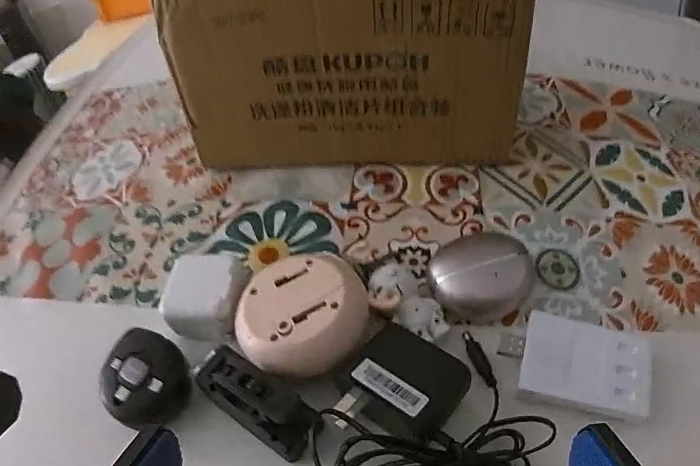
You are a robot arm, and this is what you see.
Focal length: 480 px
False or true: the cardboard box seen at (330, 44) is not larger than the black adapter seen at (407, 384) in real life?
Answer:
false
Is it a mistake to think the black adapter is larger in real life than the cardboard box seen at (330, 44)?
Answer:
yes
